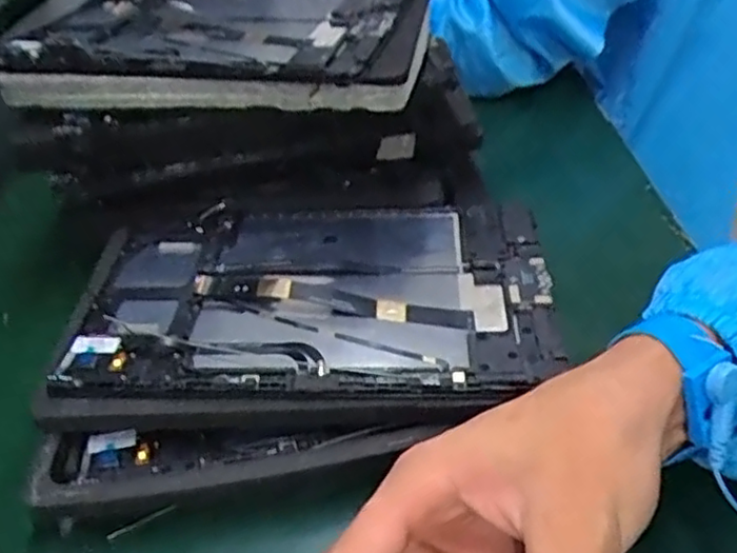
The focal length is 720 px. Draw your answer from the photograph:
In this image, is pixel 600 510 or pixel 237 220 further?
pixel 237 220

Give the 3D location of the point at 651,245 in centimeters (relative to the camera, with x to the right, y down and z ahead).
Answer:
(29.5, -3.2, 75.2)

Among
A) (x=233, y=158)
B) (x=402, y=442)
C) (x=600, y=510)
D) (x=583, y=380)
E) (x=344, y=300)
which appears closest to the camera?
(x=600, y=510)

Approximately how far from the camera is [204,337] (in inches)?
14.08

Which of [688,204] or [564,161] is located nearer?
[564,161]

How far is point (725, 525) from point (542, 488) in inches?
4.49

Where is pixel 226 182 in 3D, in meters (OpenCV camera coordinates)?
(-0.087, -0.058, 0.441)

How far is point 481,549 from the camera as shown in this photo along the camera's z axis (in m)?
0.27

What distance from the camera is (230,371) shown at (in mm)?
334

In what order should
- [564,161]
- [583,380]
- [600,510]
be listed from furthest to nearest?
[564,161]
[583,380]
[600,510]

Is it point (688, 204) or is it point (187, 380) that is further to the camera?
point (688, 204)

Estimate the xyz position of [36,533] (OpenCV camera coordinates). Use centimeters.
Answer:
(-14.6, 11.3, 31.7)

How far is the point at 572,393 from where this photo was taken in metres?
0.26

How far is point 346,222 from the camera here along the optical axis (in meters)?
0.43

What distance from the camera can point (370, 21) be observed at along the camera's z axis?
0.44m

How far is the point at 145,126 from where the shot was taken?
0.41 m

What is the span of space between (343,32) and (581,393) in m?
0.27

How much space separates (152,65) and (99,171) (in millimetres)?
68

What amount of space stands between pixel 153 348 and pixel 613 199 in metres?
0.53

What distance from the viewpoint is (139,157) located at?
0.42 meters

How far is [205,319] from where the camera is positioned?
368 millimetres

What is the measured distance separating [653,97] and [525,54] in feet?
0.66

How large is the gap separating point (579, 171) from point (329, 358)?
466 millimetres
